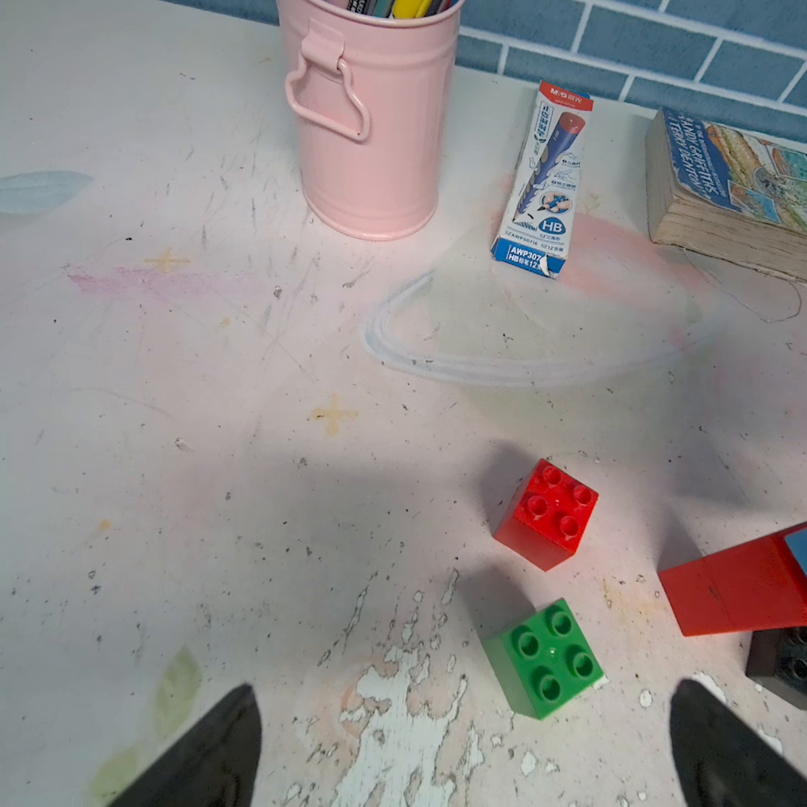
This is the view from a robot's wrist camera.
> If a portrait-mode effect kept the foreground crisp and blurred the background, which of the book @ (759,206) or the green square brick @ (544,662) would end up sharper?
The green square brick.
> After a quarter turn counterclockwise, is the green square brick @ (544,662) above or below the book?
Below.
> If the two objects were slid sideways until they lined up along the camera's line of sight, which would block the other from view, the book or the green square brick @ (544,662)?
The green square brick.
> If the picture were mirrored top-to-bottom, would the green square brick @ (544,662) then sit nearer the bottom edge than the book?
No.
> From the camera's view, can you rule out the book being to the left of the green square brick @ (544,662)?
Yes.
